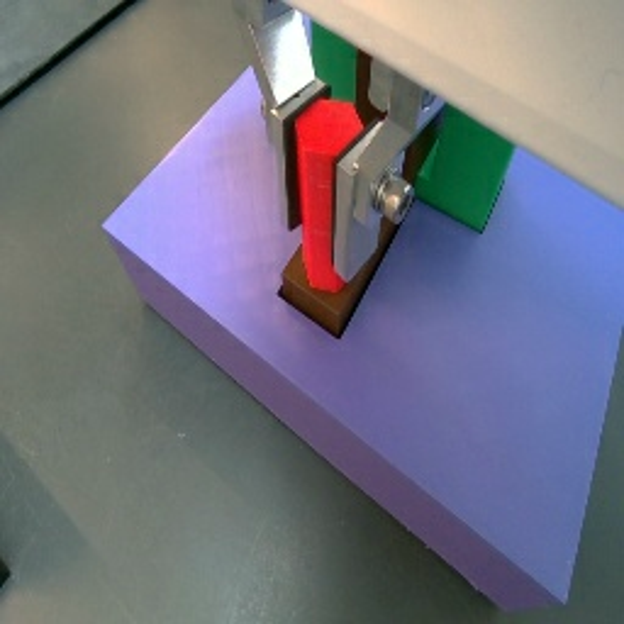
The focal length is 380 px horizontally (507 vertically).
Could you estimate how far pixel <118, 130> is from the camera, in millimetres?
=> Roughly 313 millimetres.
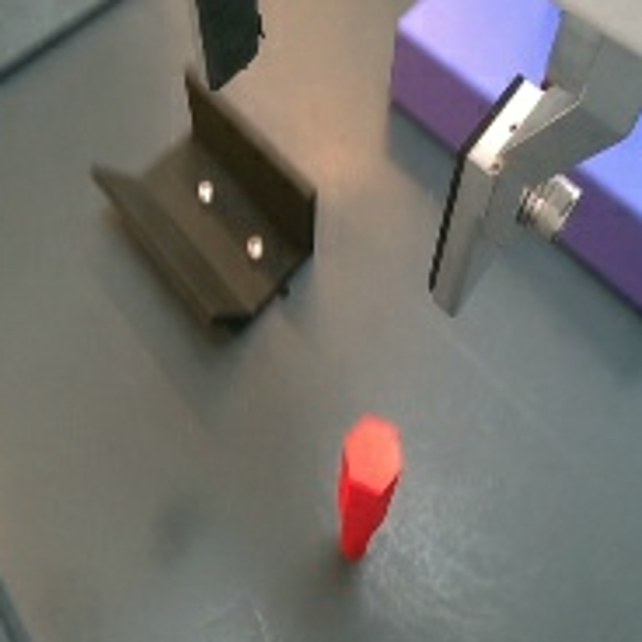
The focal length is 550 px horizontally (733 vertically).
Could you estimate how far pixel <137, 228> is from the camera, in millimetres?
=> Roughly 323 millimetres.
